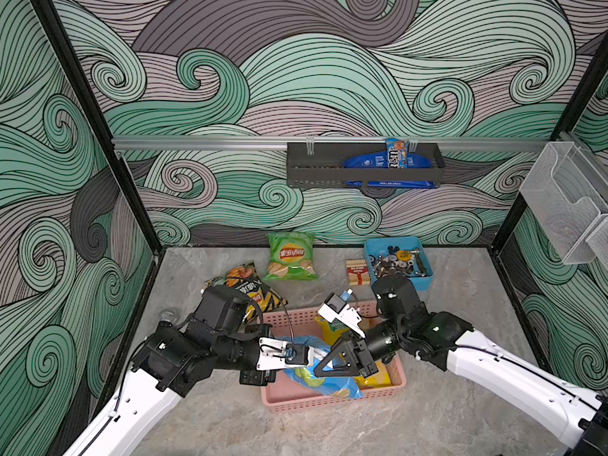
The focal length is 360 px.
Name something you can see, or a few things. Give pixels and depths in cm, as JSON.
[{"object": "red playing card box", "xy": [358, 274], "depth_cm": 113.5}, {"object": "small snack packet on shelf", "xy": [397, 148], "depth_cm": 92.5}, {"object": "blue packet on shelf", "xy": [372, 159], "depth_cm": 94.9}]
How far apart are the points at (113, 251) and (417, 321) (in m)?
0.87
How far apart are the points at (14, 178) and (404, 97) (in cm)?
86.6
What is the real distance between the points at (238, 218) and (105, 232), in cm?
40.6
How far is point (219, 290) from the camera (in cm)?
52.7
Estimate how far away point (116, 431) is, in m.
0.41
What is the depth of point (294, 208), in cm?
116.7
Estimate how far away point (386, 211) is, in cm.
118.1
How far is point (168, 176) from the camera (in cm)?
107.5
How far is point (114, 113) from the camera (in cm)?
92.2
